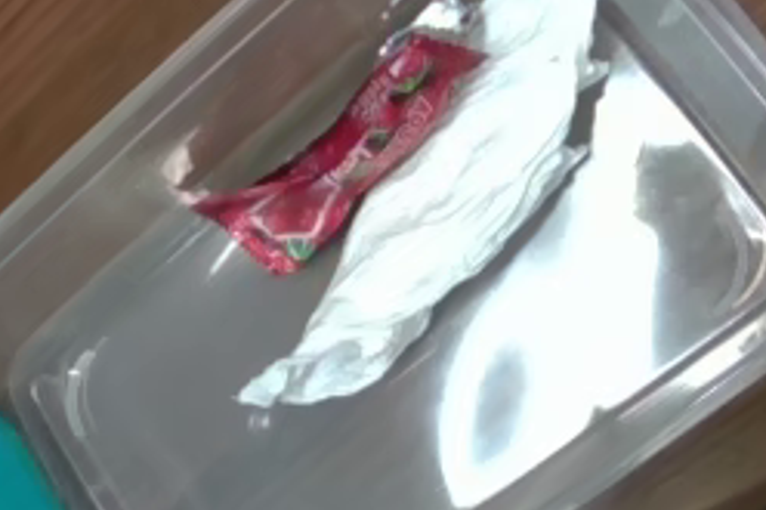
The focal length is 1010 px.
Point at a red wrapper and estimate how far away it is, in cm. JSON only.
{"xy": [279, 214], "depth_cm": 38.8}
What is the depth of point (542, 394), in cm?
38.8
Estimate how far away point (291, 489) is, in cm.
41.9
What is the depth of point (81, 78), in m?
0.46
